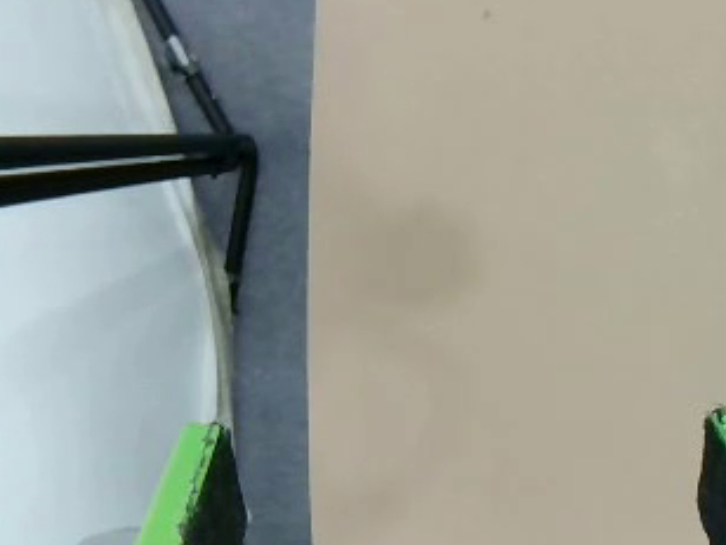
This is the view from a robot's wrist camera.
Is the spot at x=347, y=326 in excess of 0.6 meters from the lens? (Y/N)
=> N
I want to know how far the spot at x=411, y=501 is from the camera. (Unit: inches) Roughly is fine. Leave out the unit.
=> 16
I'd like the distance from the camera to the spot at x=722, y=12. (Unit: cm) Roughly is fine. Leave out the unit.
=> 35
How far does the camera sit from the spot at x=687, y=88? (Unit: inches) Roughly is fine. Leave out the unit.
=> 14
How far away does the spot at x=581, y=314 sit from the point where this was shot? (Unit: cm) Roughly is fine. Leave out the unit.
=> 38
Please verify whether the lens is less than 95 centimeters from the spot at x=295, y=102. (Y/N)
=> N
